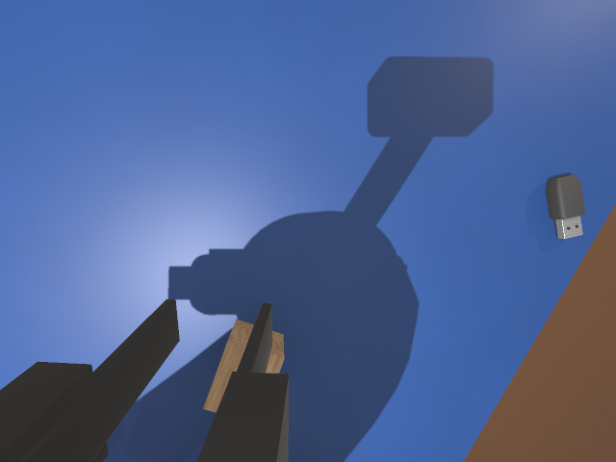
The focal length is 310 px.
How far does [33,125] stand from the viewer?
0.519ft

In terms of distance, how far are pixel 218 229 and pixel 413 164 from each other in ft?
0.379

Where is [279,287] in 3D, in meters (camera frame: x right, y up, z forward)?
(-0.016, -0.032, 0.175)

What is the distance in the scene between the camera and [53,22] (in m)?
0.156

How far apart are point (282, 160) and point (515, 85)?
0.468ft

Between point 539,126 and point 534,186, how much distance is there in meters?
0.035

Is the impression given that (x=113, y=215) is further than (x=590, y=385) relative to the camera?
No

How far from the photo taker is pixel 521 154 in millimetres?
184

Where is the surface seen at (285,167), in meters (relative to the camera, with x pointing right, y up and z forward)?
(-0.012, 0.035, 0.171)

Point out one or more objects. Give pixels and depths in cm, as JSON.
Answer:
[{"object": "USB stick", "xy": [566, 205], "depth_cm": 17.8}]

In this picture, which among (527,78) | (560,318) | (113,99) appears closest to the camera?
(113,99)

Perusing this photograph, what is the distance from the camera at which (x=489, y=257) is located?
0.610 feet

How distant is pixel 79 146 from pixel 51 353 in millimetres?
110

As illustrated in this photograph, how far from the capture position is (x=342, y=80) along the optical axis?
0.563ft

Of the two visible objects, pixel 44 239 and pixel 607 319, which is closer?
pixel 44 239

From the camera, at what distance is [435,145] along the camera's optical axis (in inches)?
7.04

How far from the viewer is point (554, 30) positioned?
0.182 meters

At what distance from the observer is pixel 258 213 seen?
0.563 ft
